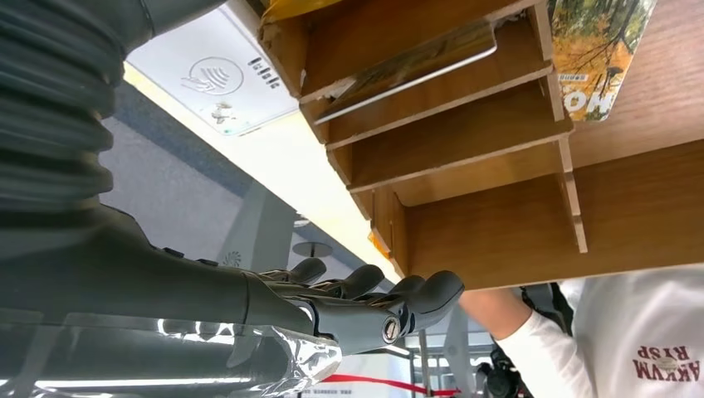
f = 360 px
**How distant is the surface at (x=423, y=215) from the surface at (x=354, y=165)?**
7.3 cm

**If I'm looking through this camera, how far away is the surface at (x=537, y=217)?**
20.0 cm

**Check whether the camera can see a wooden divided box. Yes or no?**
yes

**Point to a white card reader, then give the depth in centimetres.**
(x=218, y=75), 21.2 cm

